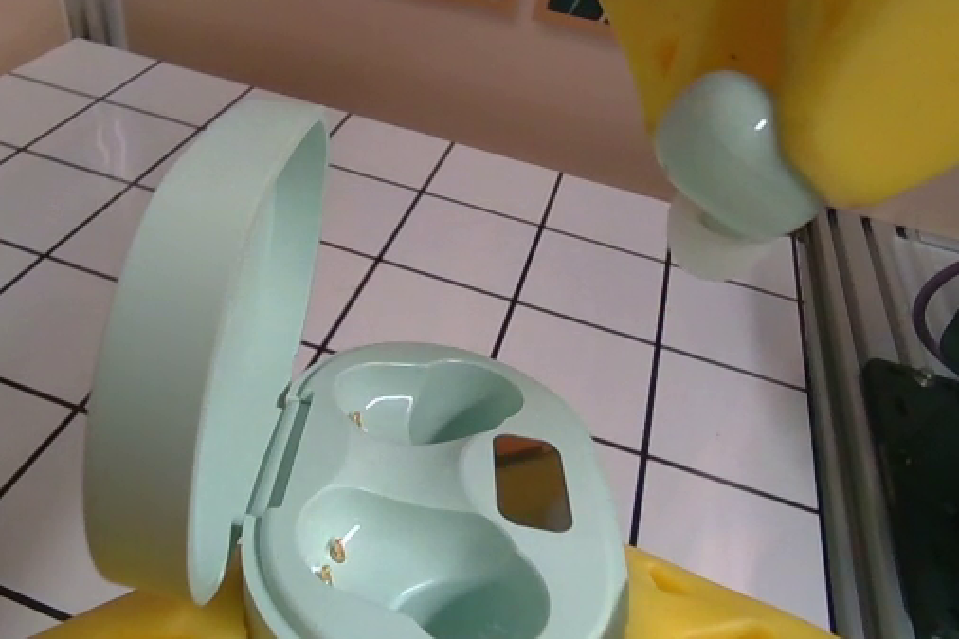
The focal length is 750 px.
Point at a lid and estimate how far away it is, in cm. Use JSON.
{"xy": [199, 340], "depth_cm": 6.0}
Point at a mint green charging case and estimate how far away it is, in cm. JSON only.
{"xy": [436, 554], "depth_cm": 7.8}
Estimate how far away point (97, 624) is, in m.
0.07
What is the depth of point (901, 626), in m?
0.37
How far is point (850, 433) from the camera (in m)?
0.46
